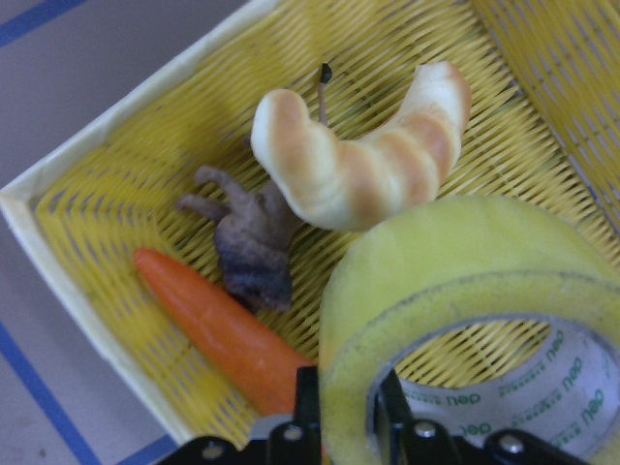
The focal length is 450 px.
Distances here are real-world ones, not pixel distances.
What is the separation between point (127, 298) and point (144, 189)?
60mm

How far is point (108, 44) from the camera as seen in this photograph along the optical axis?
0.778ft

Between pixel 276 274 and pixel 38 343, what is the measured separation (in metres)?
0.138

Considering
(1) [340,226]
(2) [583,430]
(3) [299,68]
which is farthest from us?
(3) [299,68]

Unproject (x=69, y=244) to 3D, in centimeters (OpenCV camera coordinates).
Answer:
(-10.1, 0.6, 18.3)

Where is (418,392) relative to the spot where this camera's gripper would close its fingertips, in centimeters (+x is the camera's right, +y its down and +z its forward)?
(3.7, 1.6, 4.8)

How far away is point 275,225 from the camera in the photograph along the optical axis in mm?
234

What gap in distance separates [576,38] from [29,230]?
26.3cm

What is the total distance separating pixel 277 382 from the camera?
0.217m

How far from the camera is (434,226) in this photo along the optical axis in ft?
0.436

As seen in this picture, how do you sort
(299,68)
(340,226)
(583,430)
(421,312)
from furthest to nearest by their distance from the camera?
(299,68) → (340,226) → (583,430) → (421,312)

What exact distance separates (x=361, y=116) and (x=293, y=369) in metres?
0.140

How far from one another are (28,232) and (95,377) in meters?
0.116

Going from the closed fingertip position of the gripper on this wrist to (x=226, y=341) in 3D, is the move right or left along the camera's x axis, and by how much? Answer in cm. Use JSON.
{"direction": "left", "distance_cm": 5.4}

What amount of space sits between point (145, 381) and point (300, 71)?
16.4 centimetres

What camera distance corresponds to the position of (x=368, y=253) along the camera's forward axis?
14.1cm

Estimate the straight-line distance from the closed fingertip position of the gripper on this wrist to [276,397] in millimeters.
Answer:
69

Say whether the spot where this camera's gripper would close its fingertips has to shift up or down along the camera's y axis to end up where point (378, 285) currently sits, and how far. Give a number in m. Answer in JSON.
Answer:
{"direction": "up", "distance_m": 0.044}

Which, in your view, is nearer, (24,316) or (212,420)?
(212,420)

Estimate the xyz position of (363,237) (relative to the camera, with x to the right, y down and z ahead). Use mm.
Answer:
(16, 3, 152)

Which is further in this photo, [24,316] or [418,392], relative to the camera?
[24,316]

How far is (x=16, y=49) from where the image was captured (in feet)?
0.764

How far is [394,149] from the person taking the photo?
19.4 cm

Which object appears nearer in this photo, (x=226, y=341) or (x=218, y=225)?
(x=226, y=341)

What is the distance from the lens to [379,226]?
0.149 m

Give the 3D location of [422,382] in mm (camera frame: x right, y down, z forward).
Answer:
(62, 89, 261)

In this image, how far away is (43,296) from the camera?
0.244m
